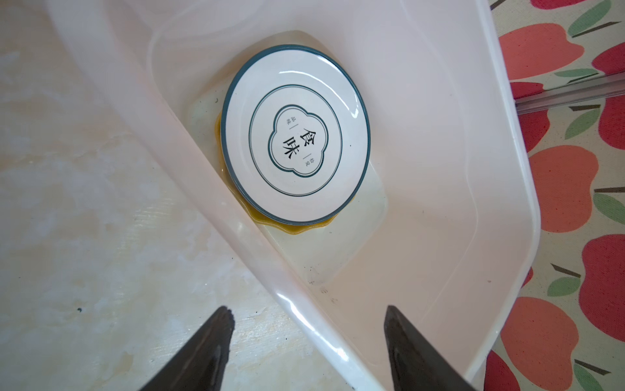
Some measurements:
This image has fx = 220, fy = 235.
Hooking the plastic bin at (439, 254) and towing it leftward across the picture would take it which way, toward the centre or away from the centre?
=> toward the centre
If you had to point to where the plastic bin at (439, 254) isn't, would you point right or left of centre?
=> left
